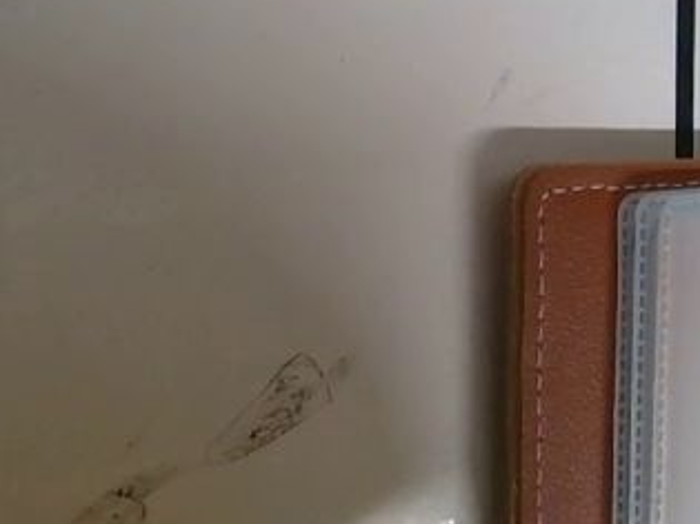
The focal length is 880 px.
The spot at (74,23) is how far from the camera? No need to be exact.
~8 cm
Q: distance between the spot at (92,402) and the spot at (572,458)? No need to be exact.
~6 cm
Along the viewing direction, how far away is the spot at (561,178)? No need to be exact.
~10 cm
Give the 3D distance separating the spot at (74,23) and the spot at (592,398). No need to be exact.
~7 cm
